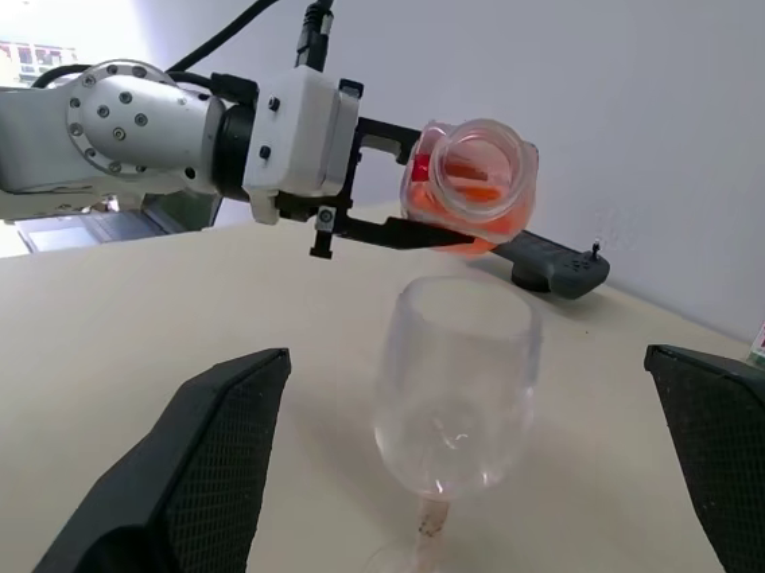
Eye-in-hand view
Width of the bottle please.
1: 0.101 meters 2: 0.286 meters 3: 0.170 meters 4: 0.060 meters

4: 0.060 meters

